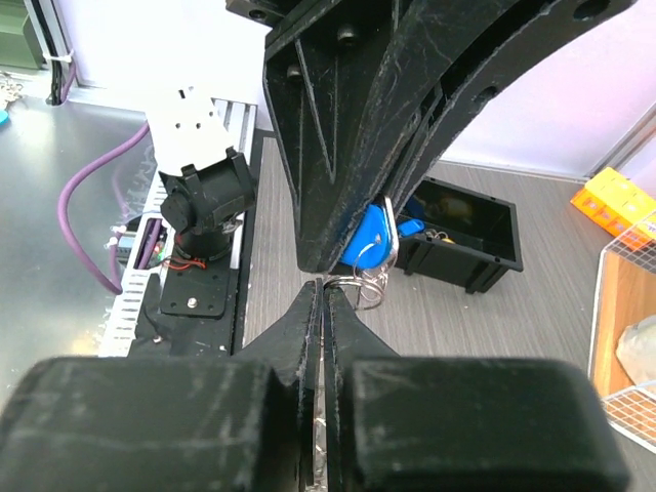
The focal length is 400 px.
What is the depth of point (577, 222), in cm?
68.6
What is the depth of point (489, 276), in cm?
51.1
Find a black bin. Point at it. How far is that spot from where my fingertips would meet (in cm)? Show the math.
Where the fingertips would meet: pixel (321, 294), depth ≈ 14.9 cm
Black bin: pixel (456, 234), depth ≈ 60.6 cm
Ahead = object depth − fingertip depth = 60.6 − 14.9 = 45.7 cm
Right of the fingertips ≈ 19.5 cm
Down from the fingertips ≈ -3.5 cm
Straight-line distance = √(ahead² + right² + down²) = √(45.7² + 19.5² + (-3.5)²) = 49.8 cm
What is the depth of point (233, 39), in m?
0.600
